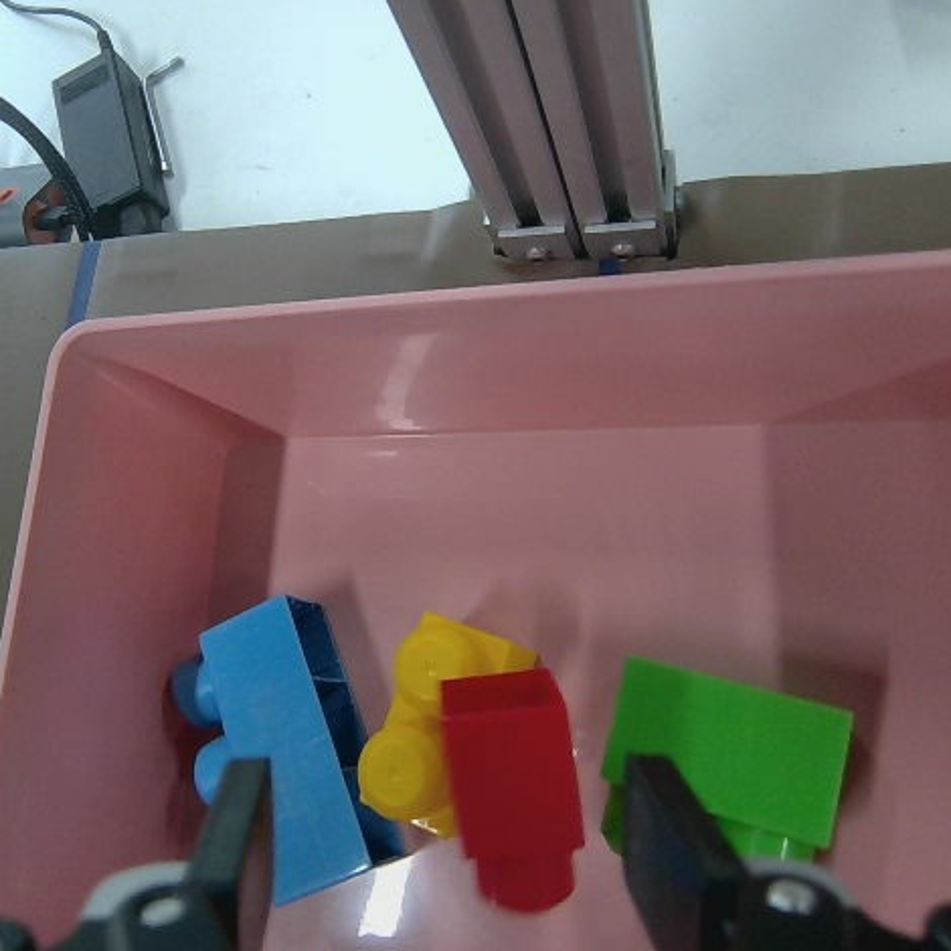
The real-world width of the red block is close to 0.030m.
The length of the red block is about 0.061m.
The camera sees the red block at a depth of 0.232m.
